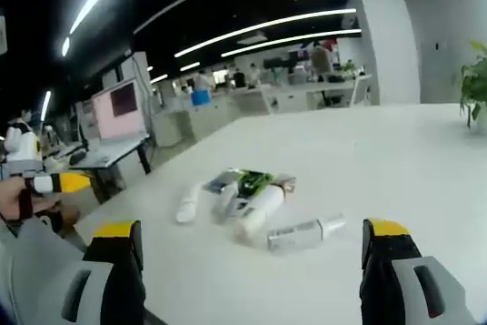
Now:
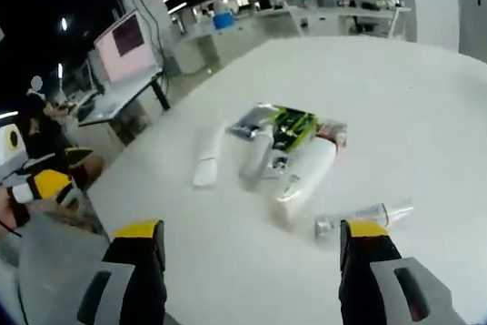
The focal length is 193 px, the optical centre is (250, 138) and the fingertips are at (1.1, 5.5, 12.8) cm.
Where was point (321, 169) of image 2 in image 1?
[272, 204]
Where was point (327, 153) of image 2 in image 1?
[276, 194]
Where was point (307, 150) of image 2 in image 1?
[262, 193]
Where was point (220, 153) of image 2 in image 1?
[197, 200]
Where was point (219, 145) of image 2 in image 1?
[196, 195]
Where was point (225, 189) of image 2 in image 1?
[201, 224]
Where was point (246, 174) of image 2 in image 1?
[217, 211]
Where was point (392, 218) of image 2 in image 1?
[326, 229]
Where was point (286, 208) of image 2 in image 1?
[245, 226]
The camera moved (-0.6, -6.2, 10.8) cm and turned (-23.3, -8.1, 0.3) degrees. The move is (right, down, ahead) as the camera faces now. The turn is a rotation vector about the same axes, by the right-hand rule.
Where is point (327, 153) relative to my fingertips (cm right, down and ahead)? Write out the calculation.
Match in image 1: (276, 194)
Lens distortion: small
Corrected for the turn = (276, 194) rotated by (23.3, 8.1, -0.3) degrees = (304, 114)
Shift in y = 114 − 153 = -39 px
Pixels from centre = 114 − 138 = -24 px
Depth = (focal length × move down − pixels from centre × move ahead) ÷ shift = (193 × (-6.2) − (-24) × 10.8) ÷ (-39) = (-1196.6 − (-259.2)) ÷ (-39) = -937.4 ÷ (-39) = 24.0 cm
Right of the camera ≈ 10.2 cm
Down from the camera ≈ 2.0 cm
From the fingertips = (right, down, depth) − fingertips = (10.2, 2.0, 24.0) − (1.1, 5.5, 12.8) = (9.1, -3.5, 11.2) cm
Is that point where the fingertips would close? no
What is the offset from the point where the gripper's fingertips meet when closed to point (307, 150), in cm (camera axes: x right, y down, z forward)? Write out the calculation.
Match in image 1: (262, 193)
Lens distortion: small
Corrected for the turn = (262, 193) rotated by (23.3, 8.1, -0.3) degrees = (289, 113)
Shift in y = 113 − 150 = -37 px
Pixels from centre = 113 − 138 = -25 px
Depth = (focal length × move down − pixels from centre × move ahead) ÷ shift = (193 × (-6.2) − (-25) × 10.8) ÷ (-37) = (-1196.6 − (-270)) ÷ (-37) = -926.6 ÷ (-37) = 25.0 cm
Right of the camera ≈ 7.7 cm
Down from the camera ≈ 1.7 cm
From the fingertips = (right, down, depth) − fingertips = (7.7, 1.7, 25.0) − (1.1, 5.5, 12.8) = (6.6, -3.8, 12.2) cm
Is that point where the fingertips would close? no
